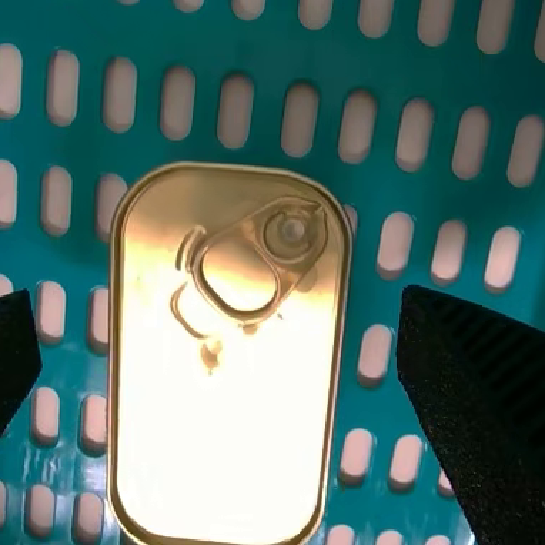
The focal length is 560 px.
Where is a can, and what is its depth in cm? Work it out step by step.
Position in the image: (230, 254)
Edges: (111, 351), (336, 372)
Apparent span = √((336 − 111)² + (372 − 351)²) = 226 px
True span ≈ 5.6 cm
Depth = focal length × true span ÷ apparent span = 560 × 5.6 ÷ 226 = 13.9 cm
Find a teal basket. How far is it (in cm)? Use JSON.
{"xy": [502, 119], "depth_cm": 17.2}
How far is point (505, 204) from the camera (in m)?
0.177
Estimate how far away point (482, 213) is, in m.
0.178
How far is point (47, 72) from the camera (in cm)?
17.2
